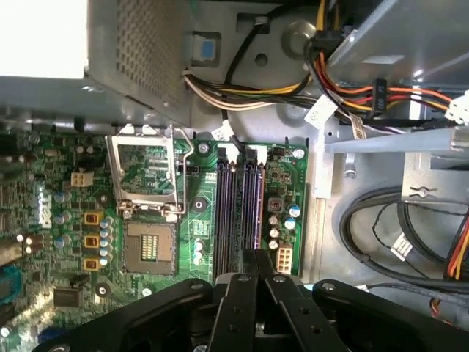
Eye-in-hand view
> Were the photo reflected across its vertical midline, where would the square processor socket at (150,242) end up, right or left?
right
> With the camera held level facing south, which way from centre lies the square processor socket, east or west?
east
